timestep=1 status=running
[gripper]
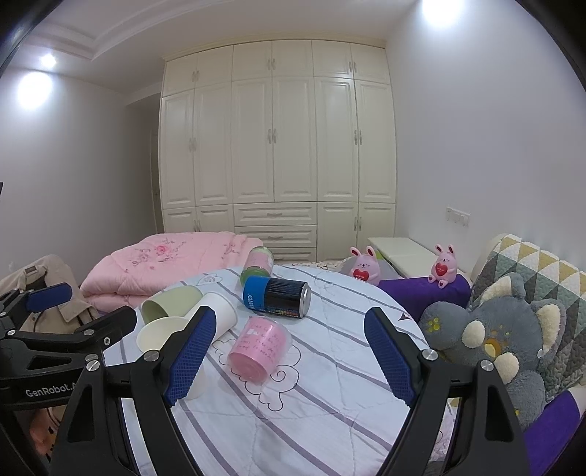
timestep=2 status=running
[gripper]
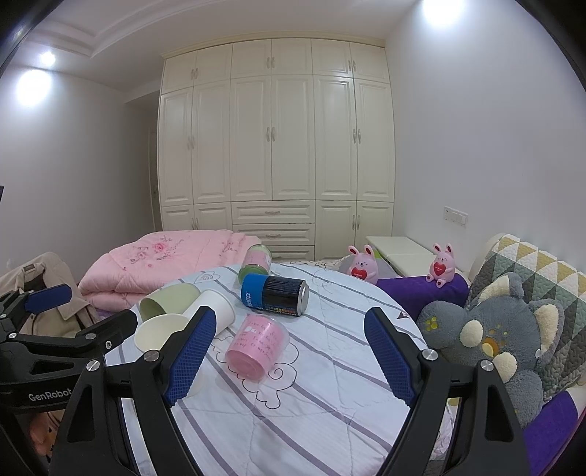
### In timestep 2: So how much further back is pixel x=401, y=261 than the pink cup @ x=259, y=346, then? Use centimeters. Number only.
101.1

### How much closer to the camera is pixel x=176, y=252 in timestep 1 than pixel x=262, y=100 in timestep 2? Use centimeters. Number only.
52.6

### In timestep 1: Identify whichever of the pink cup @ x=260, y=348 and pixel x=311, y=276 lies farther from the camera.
pixel x=311, y=276

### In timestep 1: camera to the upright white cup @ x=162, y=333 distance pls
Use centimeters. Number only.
22.6

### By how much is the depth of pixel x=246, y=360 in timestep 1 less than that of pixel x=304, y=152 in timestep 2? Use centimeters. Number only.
166.9

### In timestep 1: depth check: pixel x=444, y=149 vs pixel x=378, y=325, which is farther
pixel x=444, y=149

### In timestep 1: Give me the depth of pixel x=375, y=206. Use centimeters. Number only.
203.0

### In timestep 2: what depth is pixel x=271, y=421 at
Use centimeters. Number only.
18.6

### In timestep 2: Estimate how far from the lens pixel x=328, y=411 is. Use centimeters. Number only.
19.8

